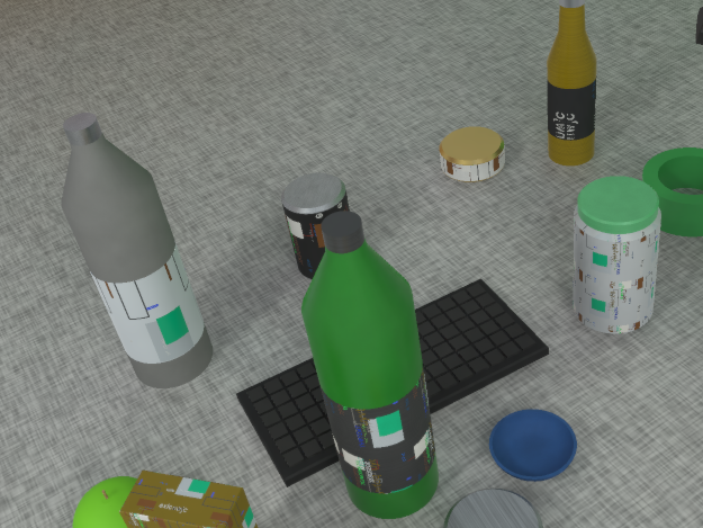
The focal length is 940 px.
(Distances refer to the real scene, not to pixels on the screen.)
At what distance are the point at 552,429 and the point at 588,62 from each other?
470mm

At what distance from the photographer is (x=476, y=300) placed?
1.02m

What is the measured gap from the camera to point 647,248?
90.3cm

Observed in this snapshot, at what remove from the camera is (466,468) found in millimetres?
882

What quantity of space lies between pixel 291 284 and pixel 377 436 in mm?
372

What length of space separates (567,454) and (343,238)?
0.34 m

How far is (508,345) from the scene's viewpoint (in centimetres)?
96.8

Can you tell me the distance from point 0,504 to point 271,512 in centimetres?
27.5

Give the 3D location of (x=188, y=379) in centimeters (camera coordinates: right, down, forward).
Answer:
(-17.5, 12.5, 101.9)

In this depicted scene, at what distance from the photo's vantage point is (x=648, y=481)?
841 millimetres

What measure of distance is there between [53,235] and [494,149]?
0.59 m

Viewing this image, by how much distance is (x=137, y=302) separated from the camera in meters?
0.94

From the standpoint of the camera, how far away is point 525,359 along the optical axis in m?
0.96

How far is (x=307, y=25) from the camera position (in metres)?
1.61

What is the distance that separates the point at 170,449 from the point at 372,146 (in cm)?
54.0

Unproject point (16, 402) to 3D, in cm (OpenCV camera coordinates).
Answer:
(-36.4, 15.1, 103.8)

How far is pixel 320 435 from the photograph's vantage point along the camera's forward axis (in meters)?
0.92

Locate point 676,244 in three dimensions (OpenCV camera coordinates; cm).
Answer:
(37.4, -2.2, 106.8)
